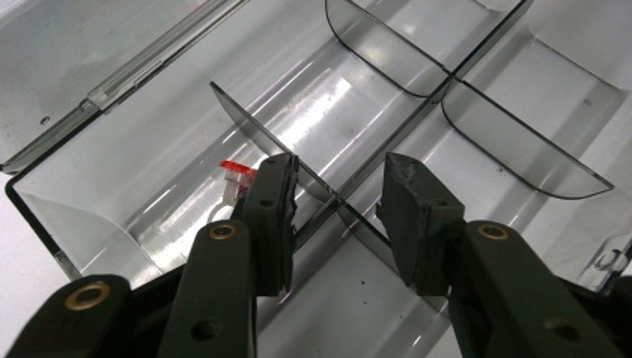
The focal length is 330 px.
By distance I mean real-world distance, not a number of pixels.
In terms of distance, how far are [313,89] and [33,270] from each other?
0.423 feet

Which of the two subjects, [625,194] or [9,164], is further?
[625,194]

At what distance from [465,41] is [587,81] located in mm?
53

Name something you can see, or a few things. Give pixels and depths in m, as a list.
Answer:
- thin divider [246, 113]: 0.111 m

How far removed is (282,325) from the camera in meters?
0.112

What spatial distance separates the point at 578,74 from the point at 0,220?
9.66 inches

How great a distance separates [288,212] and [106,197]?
0.308 feet

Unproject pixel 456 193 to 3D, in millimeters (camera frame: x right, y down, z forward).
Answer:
(54, 5, 124)

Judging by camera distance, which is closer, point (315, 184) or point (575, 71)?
point (315, 184)

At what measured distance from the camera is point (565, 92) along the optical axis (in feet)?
0.448

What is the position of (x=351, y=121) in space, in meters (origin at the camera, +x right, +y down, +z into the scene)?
(0.015, -0.024, 0.134)

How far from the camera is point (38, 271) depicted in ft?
0.399

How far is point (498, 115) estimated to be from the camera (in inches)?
4.36

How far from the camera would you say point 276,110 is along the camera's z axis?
0.449 ft

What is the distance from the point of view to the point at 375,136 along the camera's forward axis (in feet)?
0.432

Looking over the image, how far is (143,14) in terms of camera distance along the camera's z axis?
0.157 metres

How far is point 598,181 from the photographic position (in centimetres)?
10.1

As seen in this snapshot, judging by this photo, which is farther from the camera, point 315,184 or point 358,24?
point 358,24
